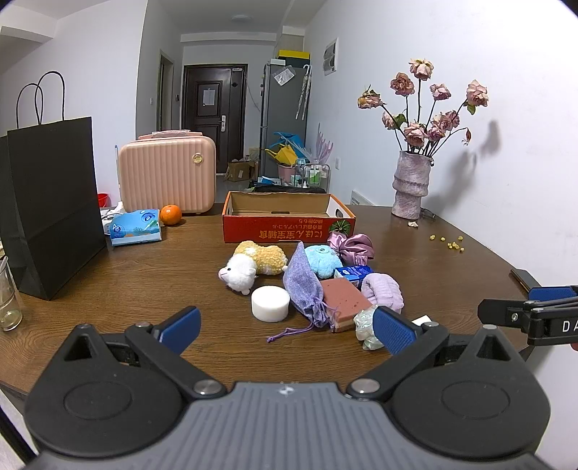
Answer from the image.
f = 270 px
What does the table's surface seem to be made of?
It looks like brown wood or a wood-look laminate.
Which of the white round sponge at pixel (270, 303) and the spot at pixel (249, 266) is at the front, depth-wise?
the white round sponge
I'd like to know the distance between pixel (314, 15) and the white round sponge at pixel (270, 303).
145.7 in
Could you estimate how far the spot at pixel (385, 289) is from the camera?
16.8 in
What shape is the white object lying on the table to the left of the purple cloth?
a short, round cylinder
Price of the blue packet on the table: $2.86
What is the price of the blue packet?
$2.86
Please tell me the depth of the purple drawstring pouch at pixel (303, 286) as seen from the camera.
16.6 in
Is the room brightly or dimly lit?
brightly lit
